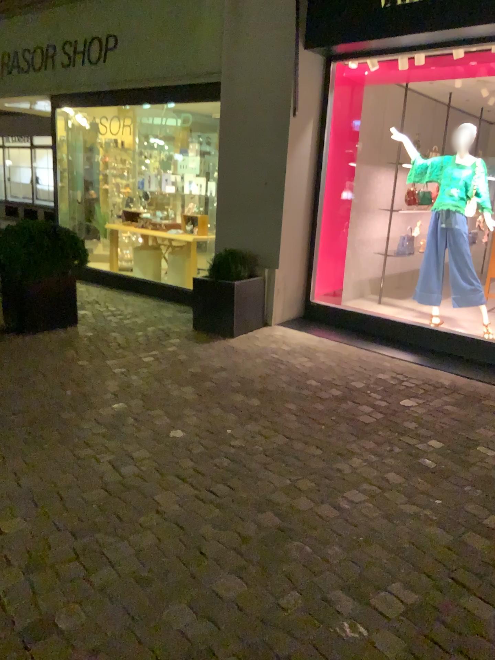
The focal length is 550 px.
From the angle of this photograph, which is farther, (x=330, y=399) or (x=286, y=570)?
(x=330, y=399)

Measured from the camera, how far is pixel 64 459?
2.79 metres

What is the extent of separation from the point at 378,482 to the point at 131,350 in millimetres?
2466

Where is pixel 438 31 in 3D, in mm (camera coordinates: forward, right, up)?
(4133, 1440, 2191)

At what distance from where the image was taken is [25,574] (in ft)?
6.49

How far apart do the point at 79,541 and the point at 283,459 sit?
3.69 ft

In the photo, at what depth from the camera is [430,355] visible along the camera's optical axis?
4.77 metres

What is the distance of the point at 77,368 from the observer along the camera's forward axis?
159 inches

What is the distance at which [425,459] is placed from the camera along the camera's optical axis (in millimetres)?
2920

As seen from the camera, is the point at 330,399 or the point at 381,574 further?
the point at 330,399

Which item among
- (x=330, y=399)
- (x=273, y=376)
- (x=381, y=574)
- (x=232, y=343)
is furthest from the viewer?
(x=232, y=343)

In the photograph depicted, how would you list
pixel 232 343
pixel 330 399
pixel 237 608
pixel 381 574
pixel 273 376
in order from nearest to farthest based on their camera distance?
pixel 237 608 → pixel 381 574 → pixel 330 399 → pixel 273 376 → pixel 232 343

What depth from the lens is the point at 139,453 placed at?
288cm

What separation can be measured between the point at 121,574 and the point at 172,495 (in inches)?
21.8

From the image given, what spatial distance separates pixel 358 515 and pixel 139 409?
1.55 metres

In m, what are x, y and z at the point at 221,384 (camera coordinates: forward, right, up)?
(3.88, -0.17, -0.43)

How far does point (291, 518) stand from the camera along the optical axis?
237cm

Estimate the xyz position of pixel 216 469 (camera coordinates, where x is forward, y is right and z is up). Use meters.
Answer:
(2.76, -0.15, -0.73)

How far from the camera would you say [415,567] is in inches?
82.5

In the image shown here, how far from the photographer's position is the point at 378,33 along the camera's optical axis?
4.37 meters

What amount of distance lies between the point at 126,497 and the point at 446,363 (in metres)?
3.08

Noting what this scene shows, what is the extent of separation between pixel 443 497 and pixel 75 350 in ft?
9.95
